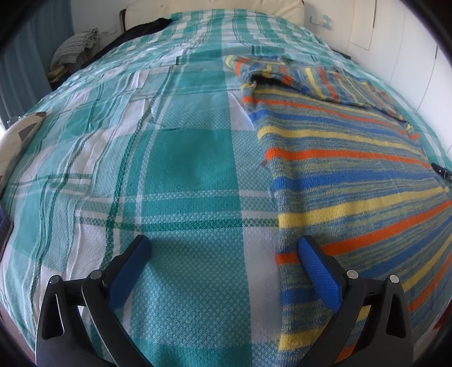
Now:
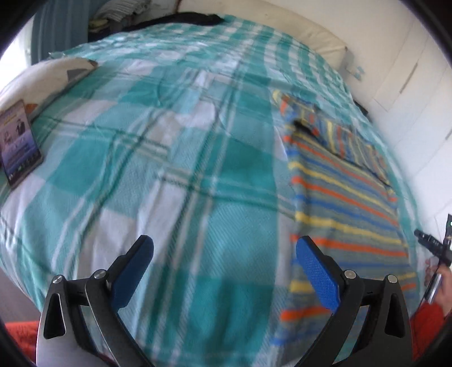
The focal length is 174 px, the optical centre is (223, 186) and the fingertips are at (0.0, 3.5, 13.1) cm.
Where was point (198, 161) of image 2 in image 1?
[118, 179]
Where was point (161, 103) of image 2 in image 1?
[92, 125]
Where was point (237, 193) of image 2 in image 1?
[171, 214]
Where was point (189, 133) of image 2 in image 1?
[112, 146]
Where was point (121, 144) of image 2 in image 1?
[49, 190]
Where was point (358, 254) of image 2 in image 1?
[399, 237]
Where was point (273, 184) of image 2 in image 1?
[232, 174]
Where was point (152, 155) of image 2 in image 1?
[74, 192]
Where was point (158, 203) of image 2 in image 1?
[82, 249]
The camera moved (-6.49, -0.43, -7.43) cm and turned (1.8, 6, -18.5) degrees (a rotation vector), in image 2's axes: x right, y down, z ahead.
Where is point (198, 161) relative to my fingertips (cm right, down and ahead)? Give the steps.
Same point in image 1: (118, 179)
Lens distortion: too large to triangulate
Depth by eye: about 18.6 cm
Right of the camera = (x - centre x) * depth / focal length = (198 - 223) * 18.6 / 174 = -2.7 cm
Down from the camera = (y - centre y) * depth / focal length = (161 - 186) * 18.6 / 174 = -2.7 cm
From the fingertips = (right, down, depth) - fingertips = (-2.7, -2.7, 18.6) - (0.0, 3.5, 13.1) = (-2.7, -6.2, 5.5) cm
Would the fingertips close on that exact spot? no
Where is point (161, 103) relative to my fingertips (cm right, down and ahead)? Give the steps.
Same point in image 1: (92, 125)
Lens distortion: too large to triangulate
Depth by eye: about 23.3 cm
Right of the camera: about -9.5 cm
Down from the camera: about -12.8 cm
From the fingertips = (right, down, depth) - fingertips = (-9.5, -12.8, 23.3) - (0.0, 3.5, 13.1) = (-9.5, -16.3, 10.2) cm
Would the fingertips close on that exact spot? no
